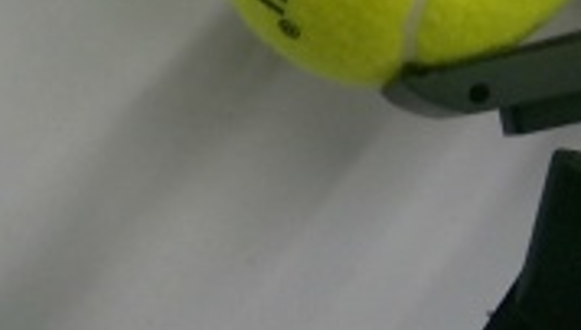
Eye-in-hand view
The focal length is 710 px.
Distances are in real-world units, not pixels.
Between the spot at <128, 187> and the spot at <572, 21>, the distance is 0.155 m.
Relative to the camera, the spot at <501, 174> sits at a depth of 0.232 m.
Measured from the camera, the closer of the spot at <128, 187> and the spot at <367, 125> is the spot at <128, 187>.
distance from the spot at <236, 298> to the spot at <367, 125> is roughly 0.063 m
